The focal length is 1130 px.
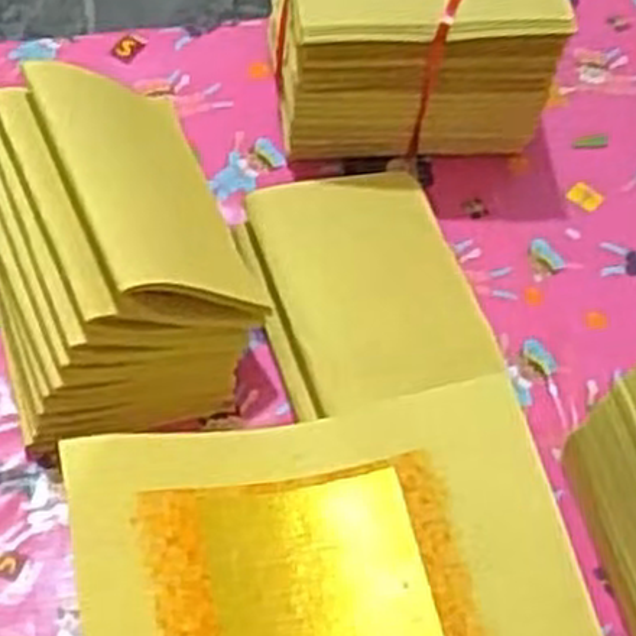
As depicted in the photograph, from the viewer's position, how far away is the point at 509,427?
1.815ft

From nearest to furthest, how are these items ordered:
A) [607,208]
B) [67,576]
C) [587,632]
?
1. [587,632]
2. [67,576]
3. [607,208]

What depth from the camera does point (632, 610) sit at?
60.7 cm

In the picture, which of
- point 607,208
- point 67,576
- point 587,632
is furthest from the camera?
point 607,208

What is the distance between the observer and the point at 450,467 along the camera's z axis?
54.8 centimetres

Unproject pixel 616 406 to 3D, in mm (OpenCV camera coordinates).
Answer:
(153, 45, 602)

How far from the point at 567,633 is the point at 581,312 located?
255mm

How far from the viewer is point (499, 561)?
0.529m

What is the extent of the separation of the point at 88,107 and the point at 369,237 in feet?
0.607

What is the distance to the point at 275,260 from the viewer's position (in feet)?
2.199

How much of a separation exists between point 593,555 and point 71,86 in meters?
0.381

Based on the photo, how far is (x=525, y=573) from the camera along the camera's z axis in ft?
1.725

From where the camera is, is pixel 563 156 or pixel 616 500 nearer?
pixel 616 500

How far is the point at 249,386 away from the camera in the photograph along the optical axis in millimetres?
661

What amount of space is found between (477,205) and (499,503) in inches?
10.14

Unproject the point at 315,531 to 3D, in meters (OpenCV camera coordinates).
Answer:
(-0.002, 0.100, 0.540)

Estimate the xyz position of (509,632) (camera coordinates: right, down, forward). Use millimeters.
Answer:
(83, 138, 517)

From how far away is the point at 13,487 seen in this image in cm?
61.6

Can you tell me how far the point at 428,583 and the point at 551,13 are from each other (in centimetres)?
33.8

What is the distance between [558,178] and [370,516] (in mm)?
316

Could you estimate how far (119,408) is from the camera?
1.996 feet

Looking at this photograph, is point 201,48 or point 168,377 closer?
point 168,377

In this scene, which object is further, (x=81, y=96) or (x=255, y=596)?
(x=81, y=96)
